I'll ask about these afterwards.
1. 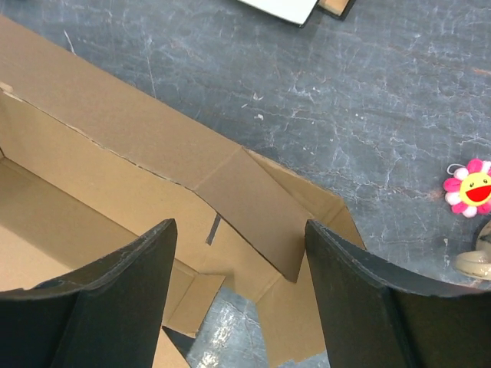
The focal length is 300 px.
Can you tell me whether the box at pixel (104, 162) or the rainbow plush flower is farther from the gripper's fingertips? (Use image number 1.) rainbow plush flower
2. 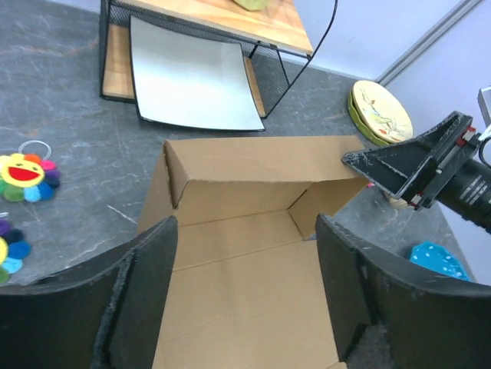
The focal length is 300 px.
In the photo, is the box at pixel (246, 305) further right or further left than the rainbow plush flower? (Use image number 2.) right
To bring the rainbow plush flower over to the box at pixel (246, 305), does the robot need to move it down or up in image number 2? down
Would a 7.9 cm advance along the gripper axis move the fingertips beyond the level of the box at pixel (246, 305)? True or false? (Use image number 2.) true
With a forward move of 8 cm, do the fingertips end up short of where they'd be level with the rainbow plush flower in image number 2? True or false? true
